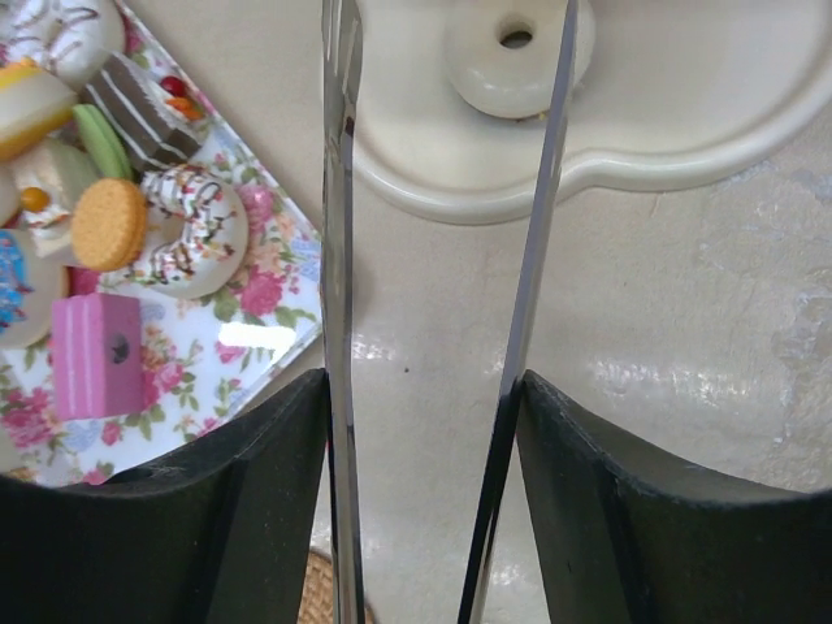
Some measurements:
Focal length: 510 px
Query: How must the yellow donut @ (35,103) translate in the camera frame (left/right, up/down, forward/back) to arrive where the floral tray @ (206,369) is? [mm]
Result: right: 77 mm; down: 137 mm; forward: 23 mm
Query: In the wrist camera's frame, what's the left/right, up/down and forward/back translation from the yellow donut @ (35,103) to the pink cake @ (96,328)? [mm]
Result: right: 26 mm; down: 114 mm; forward: 8 mm
Query: To get to the pink cake @ (96,328), does the orange biscuit @ (111,211) need to travel up or down in the frame?
Result: down
